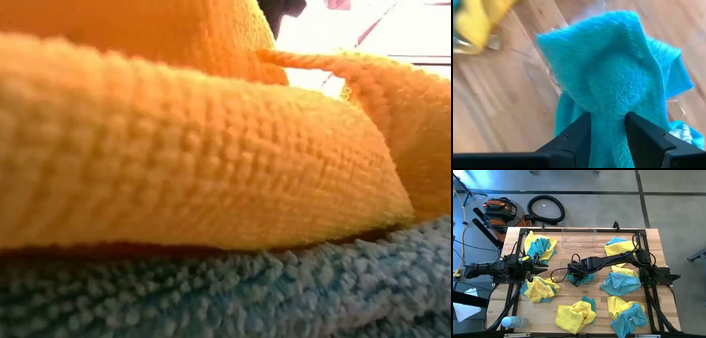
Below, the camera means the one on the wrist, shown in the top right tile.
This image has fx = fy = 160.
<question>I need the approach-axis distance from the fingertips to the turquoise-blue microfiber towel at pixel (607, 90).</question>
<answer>8 mm from the fingertips.</answer>
